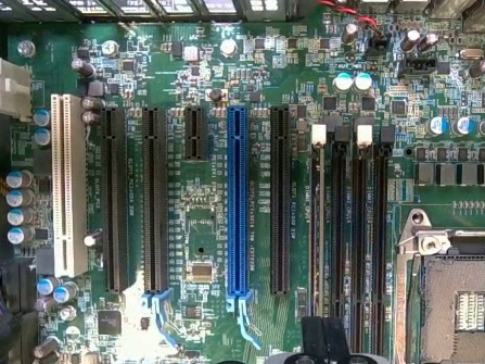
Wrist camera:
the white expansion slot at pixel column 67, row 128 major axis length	8.5 cm
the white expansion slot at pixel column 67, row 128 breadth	1.4 cm
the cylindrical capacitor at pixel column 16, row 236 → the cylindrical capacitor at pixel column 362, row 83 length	18.2 cm
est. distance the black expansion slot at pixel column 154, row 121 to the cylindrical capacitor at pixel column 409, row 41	12.5 cm
